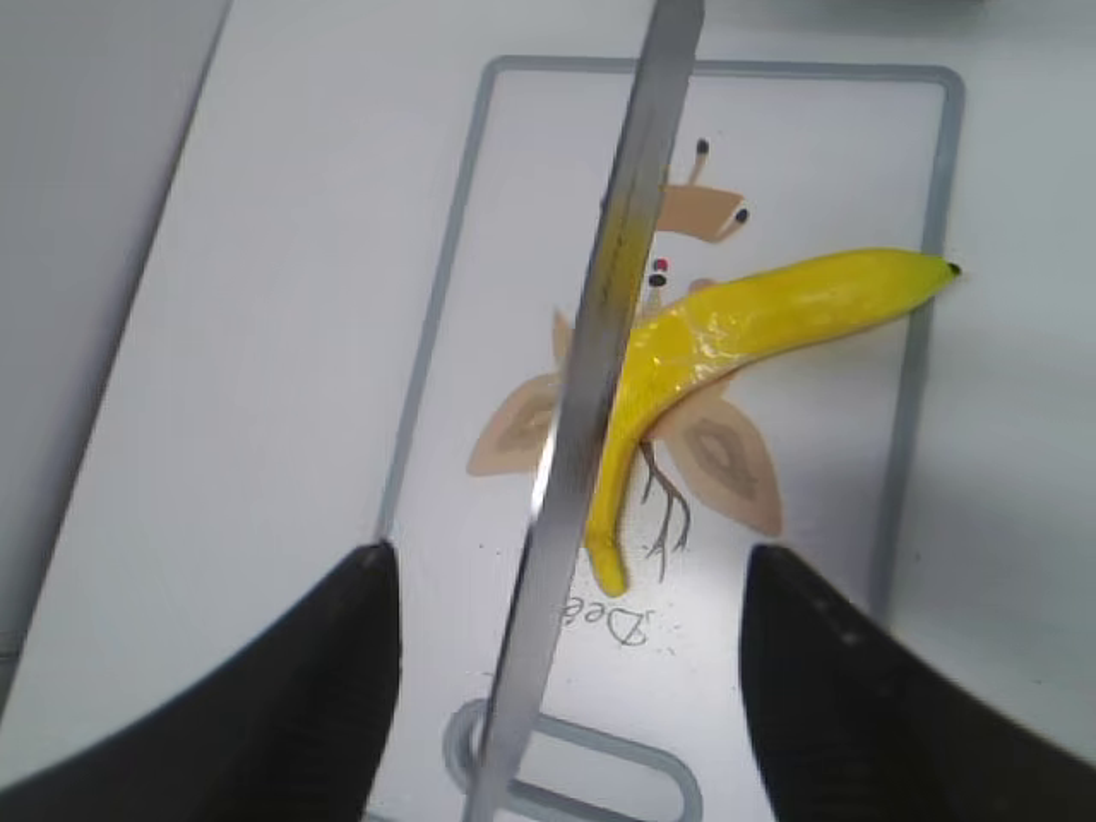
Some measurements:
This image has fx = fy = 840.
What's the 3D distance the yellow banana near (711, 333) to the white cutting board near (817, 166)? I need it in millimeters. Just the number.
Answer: 96
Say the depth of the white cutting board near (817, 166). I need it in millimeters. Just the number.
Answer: 366
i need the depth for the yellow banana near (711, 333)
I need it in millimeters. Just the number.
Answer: 334
